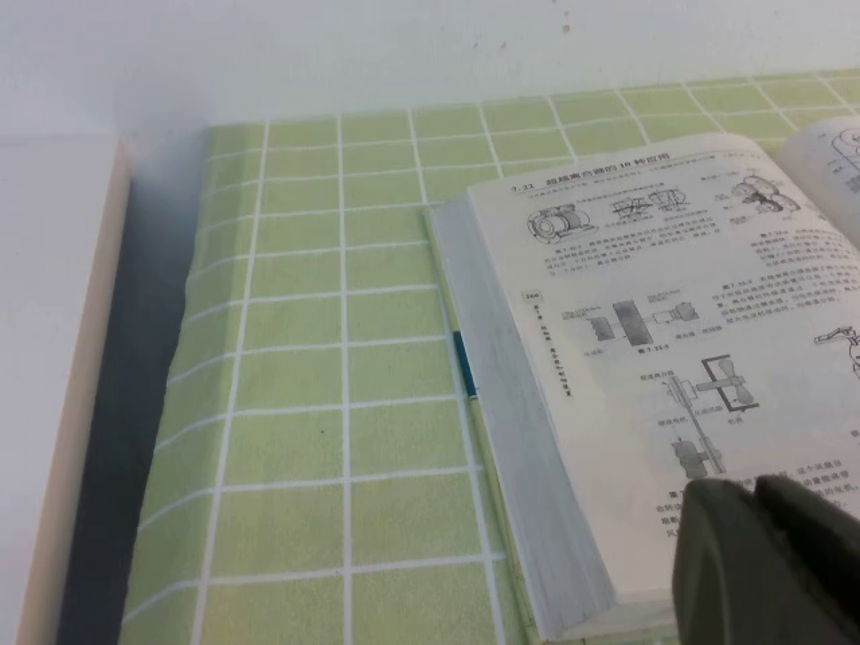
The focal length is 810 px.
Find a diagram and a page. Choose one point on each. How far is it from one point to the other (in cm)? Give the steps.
Diagram: pixel (554, 225), depth ≈ 42.3 cm
Page: pixel (820, 157), depth ≈ 44.5 cm
Gap in the image plane ≈ 15.3 cm
Depth gap = 44.5 - 42.3 = 2.2 cm
Distance = √(gap in the image plane² + depth gap²) = √(15.3² + 2.2²) = 15.5 cm
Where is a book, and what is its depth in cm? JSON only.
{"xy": [652, 301], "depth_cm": 36.3}
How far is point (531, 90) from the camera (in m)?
0.591
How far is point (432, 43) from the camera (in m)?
0.560
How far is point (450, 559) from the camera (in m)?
0.290
